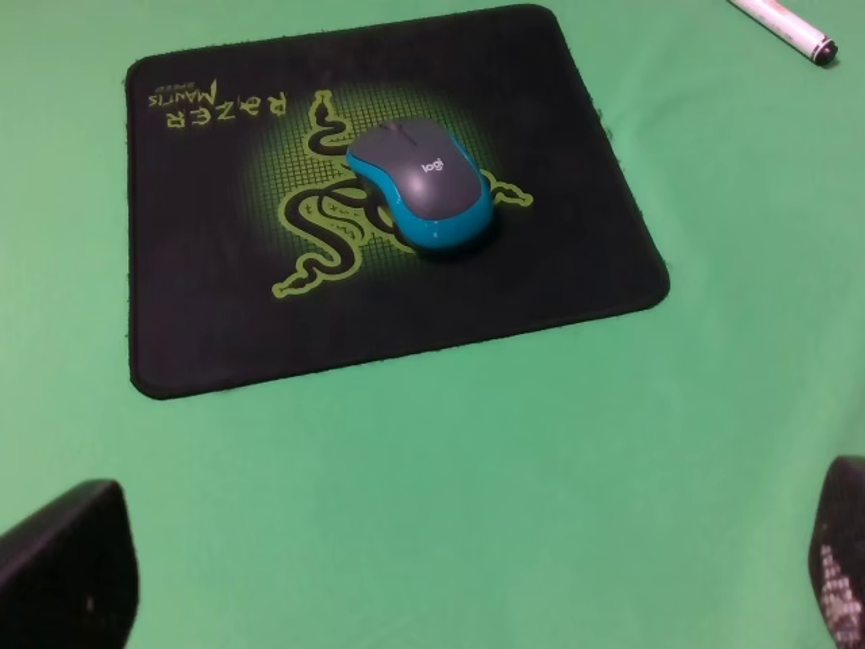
Report fingertip-to-mouse range. Give it in centimetres. 30.9
